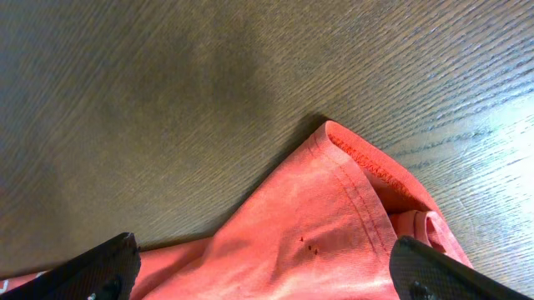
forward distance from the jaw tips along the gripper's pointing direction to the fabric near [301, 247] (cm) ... 7.2
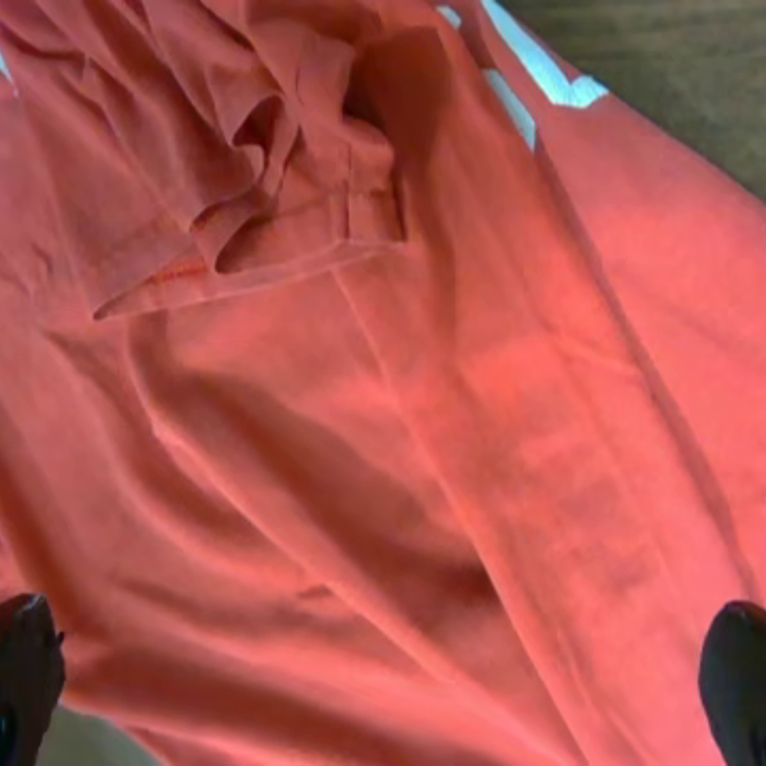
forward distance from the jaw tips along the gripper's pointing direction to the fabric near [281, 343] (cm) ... 14.2
